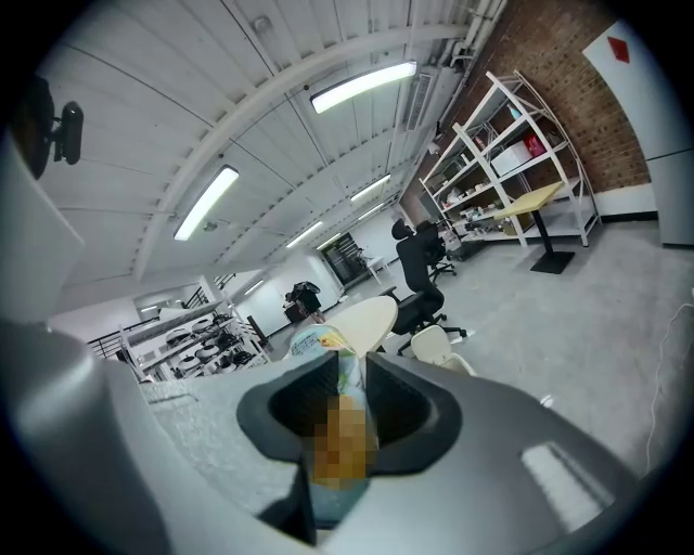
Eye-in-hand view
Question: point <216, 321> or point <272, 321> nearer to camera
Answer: point <216, 321>

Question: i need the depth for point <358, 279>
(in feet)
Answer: 16.6

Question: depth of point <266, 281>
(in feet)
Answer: 15.5

